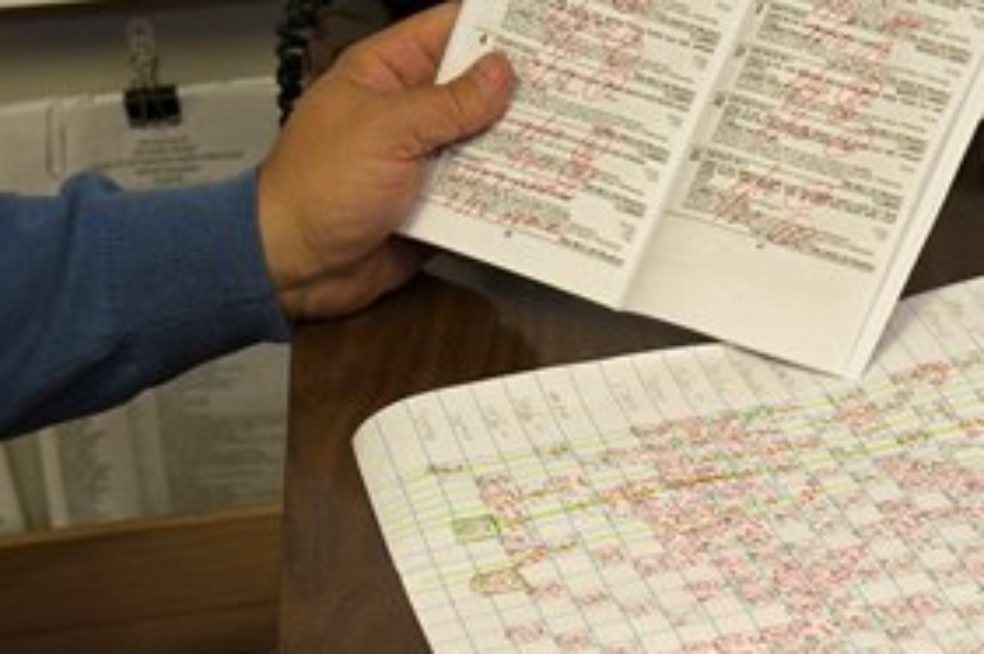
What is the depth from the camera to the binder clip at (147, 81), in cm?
162.3
